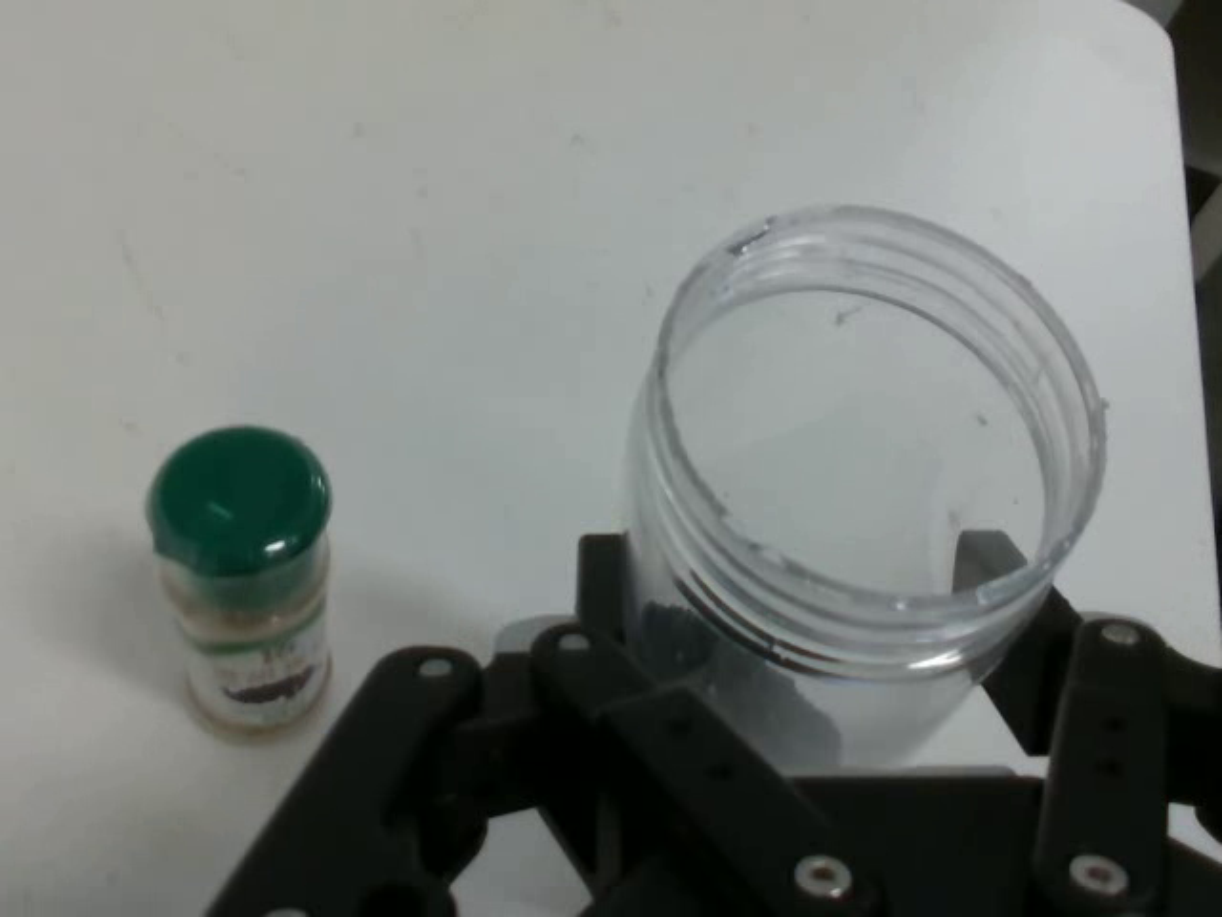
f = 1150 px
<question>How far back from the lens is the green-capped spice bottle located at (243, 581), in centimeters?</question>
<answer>Looks like 24.4 cm.</answer>
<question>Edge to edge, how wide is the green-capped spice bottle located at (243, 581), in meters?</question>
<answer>0.036 m wide.</answer>
